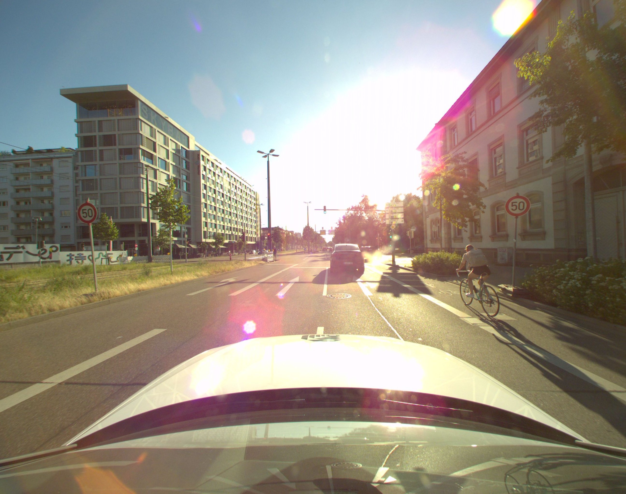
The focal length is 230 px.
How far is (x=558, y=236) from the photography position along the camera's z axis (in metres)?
10.7

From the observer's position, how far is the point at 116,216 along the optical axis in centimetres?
4969

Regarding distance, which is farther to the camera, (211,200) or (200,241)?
(211,200)

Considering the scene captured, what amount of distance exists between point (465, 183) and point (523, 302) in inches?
295

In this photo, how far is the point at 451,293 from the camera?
754 cm

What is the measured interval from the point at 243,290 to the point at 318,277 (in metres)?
4.48

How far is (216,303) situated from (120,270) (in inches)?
746

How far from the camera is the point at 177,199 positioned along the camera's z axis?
45.9 feet

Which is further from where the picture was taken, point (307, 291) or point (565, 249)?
point (565, 249)

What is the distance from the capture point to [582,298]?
4738mm

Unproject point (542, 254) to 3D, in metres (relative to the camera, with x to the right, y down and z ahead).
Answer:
(11.17, 0.41, 11.62)

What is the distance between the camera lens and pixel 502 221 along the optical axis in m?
14.9

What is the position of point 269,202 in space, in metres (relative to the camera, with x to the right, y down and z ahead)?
(-5.41, -4.89, 26.64)

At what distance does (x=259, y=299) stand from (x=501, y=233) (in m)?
15.6

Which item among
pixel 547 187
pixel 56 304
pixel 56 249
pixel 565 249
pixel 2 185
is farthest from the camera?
pixel 2 185

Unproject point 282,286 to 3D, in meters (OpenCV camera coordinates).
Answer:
(-1.40, 1.60, 9.30)

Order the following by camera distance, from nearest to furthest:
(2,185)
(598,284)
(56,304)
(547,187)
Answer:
1. (598,284)
2. (56,304)
3. (547,187)
4. (2,185)

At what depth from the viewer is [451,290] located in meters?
7.98

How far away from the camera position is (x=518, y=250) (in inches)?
517

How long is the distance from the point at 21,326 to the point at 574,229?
18.0m

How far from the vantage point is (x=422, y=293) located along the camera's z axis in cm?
750

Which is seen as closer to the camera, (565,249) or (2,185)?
(565,249)

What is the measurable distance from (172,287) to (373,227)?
65949 mm
